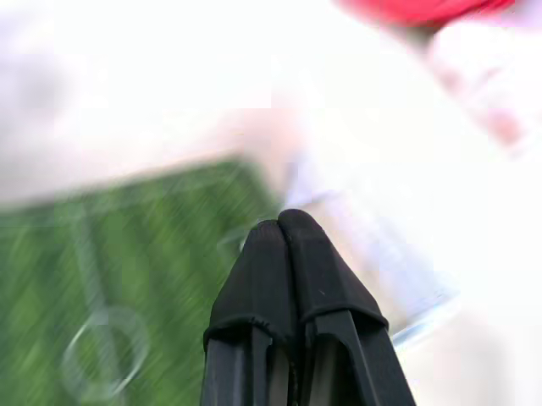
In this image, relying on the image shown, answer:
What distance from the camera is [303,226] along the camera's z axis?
7.9 centimetres

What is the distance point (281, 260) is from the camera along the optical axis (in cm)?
6.9

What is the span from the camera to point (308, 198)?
0.793 feet

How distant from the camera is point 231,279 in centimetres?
6.7

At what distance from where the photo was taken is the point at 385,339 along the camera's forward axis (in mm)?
59

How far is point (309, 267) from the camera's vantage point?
0.213ft

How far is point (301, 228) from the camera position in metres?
0.08
